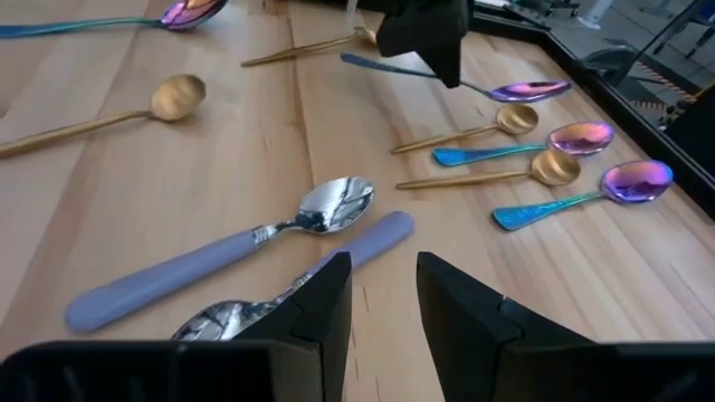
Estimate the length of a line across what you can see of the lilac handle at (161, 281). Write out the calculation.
True span ≈ 1.5 cm
Endpoints: (154, 266), (167, 294)
Span in the image = √((167 − 154)² + (294 − 266)²) = 31 px
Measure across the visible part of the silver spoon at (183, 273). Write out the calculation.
True span ≈ 16.4 cm
Endpoints: (69, 326), (372, 188)
Span in the image = √((372 − 69)² + (326 − 188)²) = 333 px
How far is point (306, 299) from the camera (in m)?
0.073
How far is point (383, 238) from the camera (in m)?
0.225
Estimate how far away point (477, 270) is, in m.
0.233
